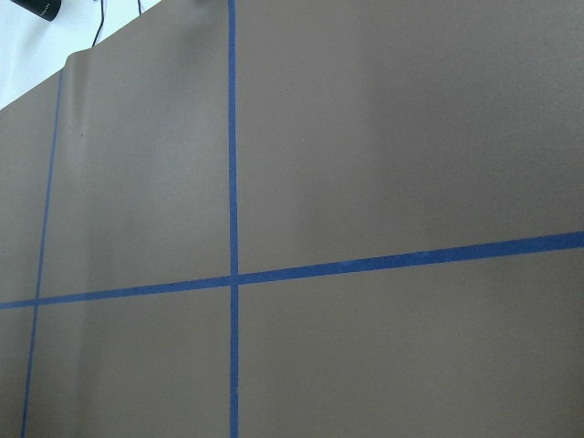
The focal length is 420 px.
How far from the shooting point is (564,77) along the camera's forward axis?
288 mm

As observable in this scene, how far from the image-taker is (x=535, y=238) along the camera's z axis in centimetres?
28.1

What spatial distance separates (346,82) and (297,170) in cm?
9.3

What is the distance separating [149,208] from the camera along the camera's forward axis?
0.522m

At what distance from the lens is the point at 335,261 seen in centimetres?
36.3

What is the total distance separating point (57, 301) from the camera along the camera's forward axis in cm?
60.5

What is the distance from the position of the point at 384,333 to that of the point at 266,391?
127 millimetres

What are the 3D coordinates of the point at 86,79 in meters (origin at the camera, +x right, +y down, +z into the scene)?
(-0.329, -0.220, 0.671)

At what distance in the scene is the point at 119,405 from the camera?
1.603 feet

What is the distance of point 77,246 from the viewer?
0.600 metres

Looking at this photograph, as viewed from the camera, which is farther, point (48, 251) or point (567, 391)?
point (48, 251)

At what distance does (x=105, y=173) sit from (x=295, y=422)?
426mm

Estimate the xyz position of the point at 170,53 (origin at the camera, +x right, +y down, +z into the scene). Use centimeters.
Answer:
(-16.1, -21.7, 55.5)

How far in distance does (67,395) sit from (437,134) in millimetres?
552

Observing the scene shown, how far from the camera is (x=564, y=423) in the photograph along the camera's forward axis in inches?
10.02

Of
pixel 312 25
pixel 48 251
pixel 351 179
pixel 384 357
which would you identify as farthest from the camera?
pixel 48 251

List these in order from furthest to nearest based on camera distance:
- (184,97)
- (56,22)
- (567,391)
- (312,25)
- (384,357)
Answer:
1. (56,22)
2. (184,97)
3. (312,25)
4. (384,357)
5. (567,391)

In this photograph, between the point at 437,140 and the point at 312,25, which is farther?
the point at 312,25

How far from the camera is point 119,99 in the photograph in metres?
0.604

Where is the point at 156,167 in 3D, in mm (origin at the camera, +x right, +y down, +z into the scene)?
(-170, -63, 528)

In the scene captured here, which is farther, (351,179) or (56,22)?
(56,22)

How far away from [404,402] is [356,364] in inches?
1.78

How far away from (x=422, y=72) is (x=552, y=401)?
10.06 inches
